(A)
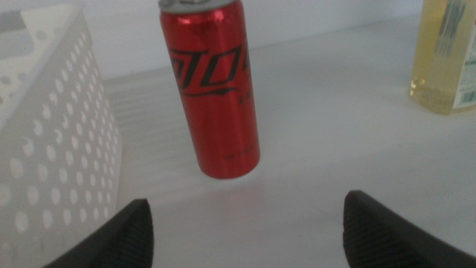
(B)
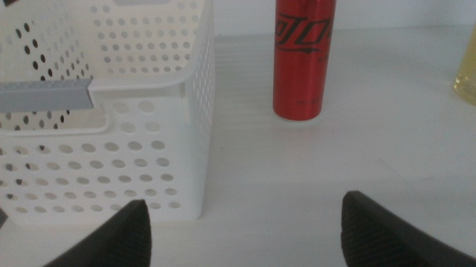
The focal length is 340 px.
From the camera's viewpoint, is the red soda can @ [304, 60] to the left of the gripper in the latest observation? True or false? False.
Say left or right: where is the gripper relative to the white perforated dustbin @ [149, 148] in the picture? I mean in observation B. Right.
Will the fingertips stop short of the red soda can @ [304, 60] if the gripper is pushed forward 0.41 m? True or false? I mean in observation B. False.
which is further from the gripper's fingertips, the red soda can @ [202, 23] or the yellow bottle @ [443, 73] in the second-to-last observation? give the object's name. The yellow bottle.
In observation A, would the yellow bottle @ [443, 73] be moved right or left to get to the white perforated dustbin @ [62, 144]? Left.
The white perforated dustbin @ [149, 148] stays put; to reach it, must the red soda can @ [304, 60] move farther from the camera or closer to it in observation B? Closer.
